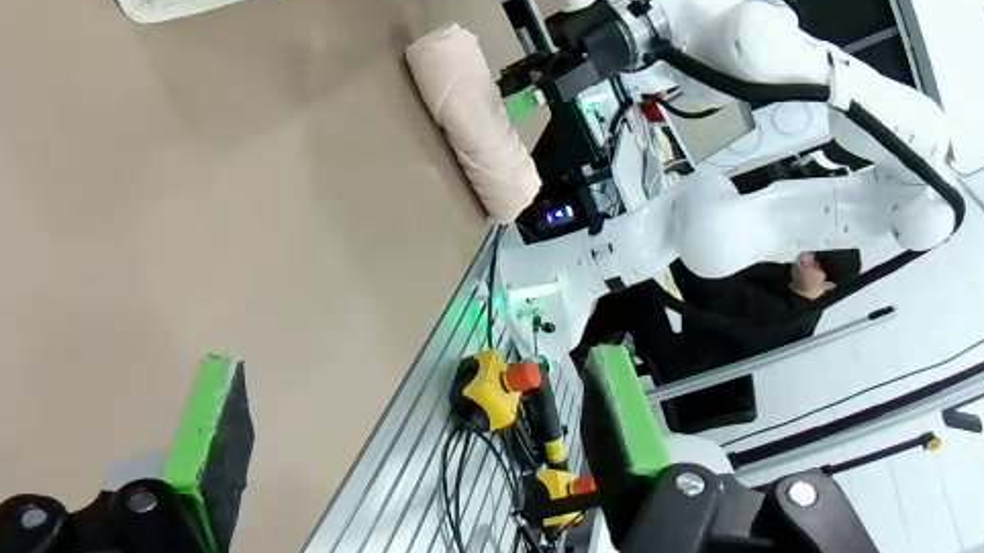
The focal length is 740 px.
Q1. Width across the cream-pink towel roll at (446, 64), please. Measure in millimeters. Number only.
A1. 66

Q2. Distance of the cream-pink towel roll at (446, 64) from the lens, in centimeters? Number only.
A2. 74.6

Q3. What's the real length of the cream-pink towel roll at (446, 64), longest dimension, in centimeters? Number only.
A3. 21.2

